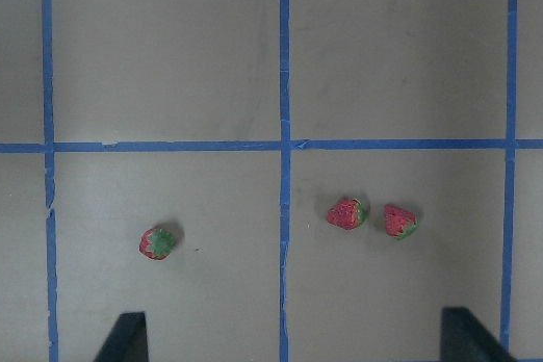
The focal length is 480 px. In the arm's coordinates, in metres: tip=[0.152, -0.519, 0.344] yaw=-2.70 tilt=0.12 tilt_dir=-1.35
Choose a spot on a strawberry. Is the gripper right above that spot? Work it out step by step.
Strawberry: at (346, 213)
Where the gripper would land: (261, 207)
Error right in the image: about 0.084 m
Error up in the image: about -0.005 m
Image right, in the arm's axes = (cos(yaw), sin(yaw)) = (cos(-2.70), sin(-2.70)) = (-0.904, -0.427)
Image up, in the arm's axes = (-sin(yaw), cos(yaw)) = (0.427, -0.904)
Move = error right * image right + error up * image up = 0.084 * (-0.904, -0.427) + (-0.005) * (0.427, -0.904) = (-0.078, -0.031) m
Goal = tip + move = (0.152, -0.519) + (-0.078, -0.031) = (0.074, -0.550) m
Length of the move = sqrt((-0.078)^2 + (-0.031)^2) = 0.084 m
Lined up (within 0.02 m)? 0.084 >= 0.02, so no
